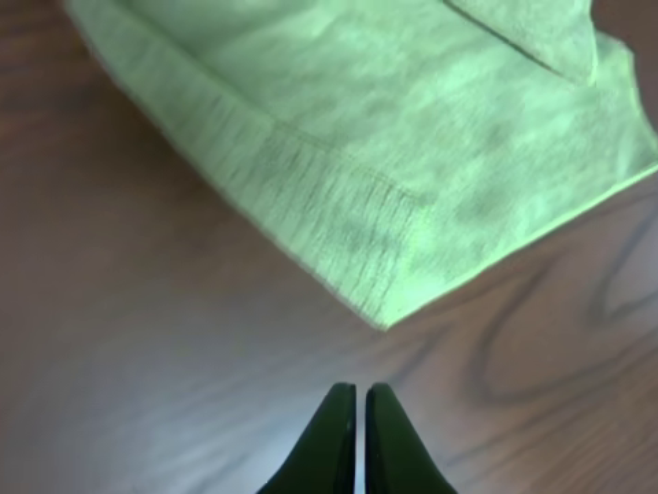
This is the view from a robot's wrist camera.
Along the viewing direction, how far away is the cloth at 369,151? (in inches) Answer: 9.4 in
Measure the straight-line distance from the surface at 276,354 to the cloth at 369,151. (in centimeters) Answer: 11.7 cm
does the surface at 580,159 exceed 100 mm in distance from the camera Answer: yes
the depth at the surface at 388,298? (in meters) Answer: 0.240 m
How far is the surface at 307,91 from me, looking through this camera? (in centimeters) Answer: 23.3 cm
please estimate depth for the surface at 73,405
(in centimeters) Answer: 20.7 cm
